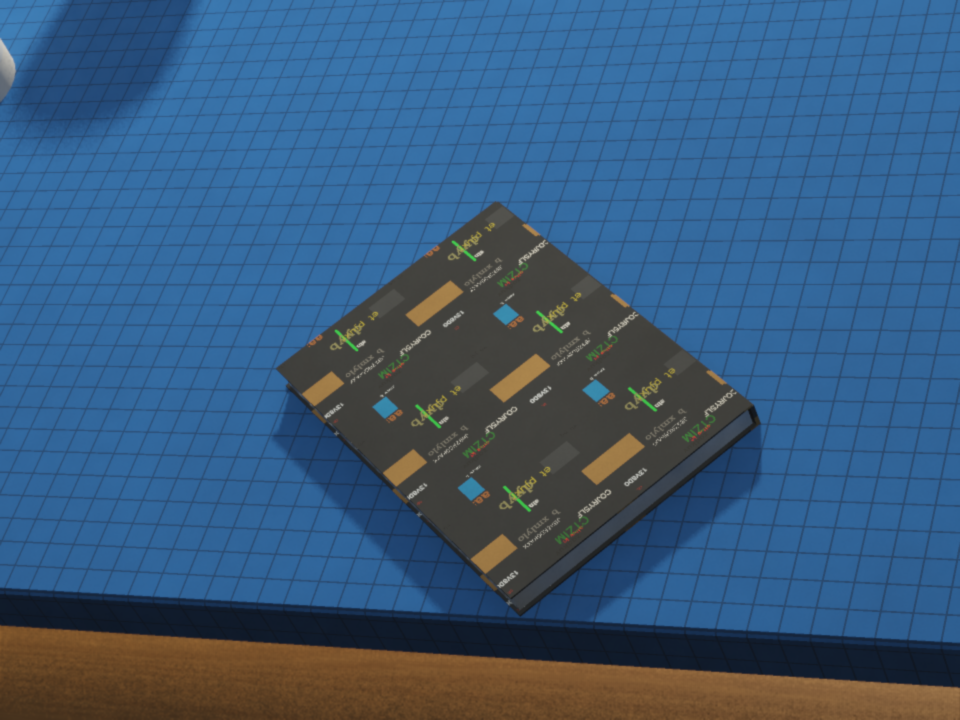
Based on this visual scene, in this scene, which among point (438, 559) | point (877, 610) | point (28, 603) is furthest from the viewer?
point (28, 603)

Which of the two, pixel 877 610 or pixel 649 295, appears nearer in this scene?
pixel 877 610

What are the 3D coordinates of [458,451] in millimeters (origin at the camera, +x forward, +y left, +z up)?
(1062, 9, -38)

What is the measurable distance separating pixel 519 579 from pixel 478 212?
0.226 m

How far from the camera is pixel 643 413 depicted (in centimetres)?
104.3

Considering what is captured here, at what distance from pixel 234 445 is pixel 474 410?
4.65 inches

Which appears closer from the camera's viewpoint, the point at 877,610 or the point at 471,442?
the point at 877,610

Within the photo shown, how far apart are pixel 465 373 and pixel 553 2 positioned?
247mm

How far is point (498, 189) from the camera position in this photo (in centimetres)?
117.7

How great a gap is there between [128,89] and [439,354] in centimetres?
30.1

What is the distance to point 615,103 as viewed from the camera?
1190 millimetres

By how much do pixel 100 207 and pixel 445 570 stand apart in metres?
0.323

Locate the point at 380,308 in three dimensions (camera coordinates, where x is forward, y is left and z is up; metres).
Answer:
(1.132, 0.044, 0.023)

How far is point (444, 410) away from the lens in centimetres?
107.9

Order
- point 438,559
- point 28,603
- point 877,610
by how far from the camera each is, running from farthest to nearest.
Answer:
point 28,603
point 438,559
point 877,610

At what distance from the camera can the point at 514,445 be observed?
105.4 cm

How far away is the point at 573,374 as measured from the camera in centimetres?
106.9

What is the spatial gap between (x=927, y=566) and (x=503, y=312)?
0.234m

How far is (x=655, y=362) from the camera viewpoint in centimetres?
105.9

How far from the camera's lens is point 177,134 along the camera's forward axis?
1.278 meters

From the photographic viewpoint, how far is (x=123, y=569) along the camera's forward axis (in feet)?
3.597

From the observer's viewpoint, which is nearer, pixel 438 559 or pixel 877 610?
pixel 877 610

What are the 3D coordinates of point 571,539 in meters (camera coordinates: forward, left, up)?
(1.012, -0.036, -0.071)
